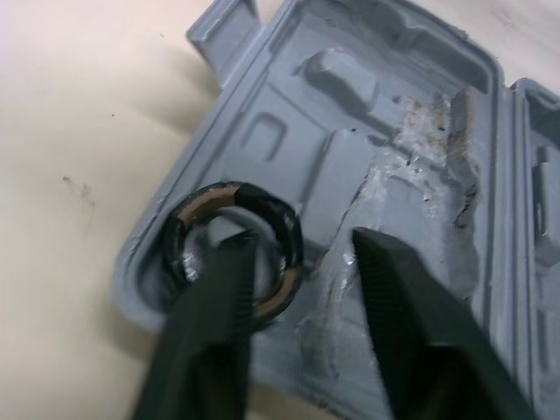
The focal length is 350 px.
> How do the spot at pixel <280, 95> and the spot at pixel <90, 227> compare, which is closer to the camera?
The spot at pixel <90, 227>.
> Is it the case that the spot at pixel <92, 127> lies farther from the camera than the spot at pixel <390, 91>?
No.
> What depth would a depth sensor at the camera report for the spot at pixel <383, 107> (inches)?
6 inches.
